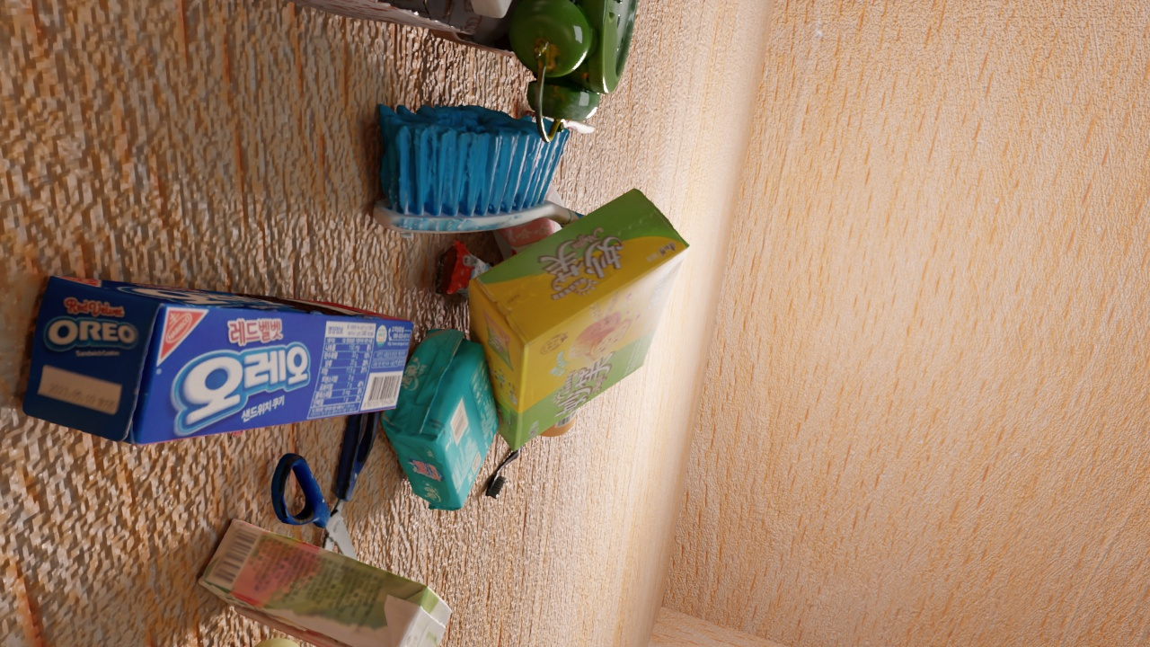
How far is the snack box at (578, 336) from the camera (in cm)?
68.0
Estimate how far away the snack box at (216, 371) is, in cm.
39.5
